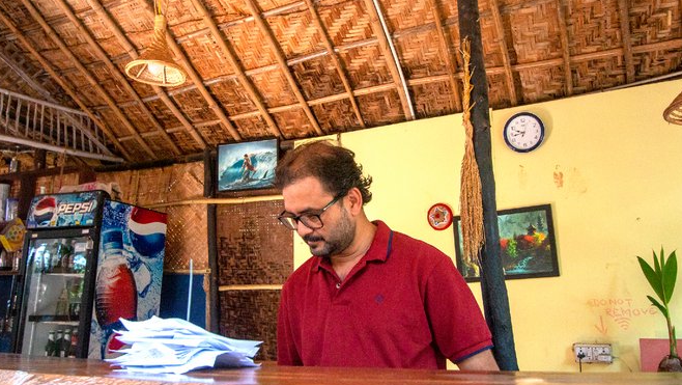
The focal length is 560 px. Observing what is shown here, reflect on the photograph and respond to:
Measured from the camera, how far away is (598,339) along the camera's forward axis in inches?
152

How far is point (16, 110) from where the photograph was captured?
6138mm

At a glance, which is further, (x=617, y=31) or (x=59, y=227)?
(x=59, y=227)

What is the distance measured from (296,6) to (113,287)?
3124 millimetres

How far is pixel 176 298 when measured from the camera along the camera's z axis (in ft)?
19.3

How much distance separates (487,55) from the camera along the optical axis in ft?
14.4

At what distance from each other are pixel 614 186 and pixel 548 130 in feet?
2.08

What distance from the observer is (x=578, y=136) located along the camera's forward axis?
4.16 meters

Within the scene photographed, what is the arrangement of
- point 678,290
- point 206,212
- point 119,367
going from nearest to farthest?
1. point 119,367
2. point 678,290
3. point 206,212

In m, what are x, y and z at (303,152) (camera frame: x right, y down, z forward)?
(-0.14, -0.15, 2.02)

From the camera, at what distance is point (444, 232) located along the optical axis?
454 centimetres

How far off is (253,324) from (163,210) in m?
1.65

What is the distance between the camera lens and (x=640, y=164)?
3.95m

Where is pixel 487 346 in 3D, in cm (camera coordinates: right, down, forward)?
(45, 47, 171)

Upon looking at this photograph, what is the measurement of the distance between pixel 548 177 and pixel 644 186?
64 cm

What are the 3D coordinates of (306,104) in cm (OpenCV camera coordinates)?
(-32, -80, 509)

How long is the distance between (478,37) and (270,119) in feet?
8.39

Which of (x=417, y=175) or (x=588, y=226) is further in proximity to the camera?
(x=417, y=175)

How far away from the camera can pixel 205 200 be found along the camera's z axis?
225 inches

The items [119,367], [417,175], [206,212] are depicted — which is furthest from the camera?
[206,212]

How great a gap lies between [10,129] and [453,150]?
4840 millimetres

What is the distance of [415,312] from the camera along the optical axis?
5.90 feet

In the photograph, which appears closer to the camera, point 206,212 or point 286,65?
point 286,65
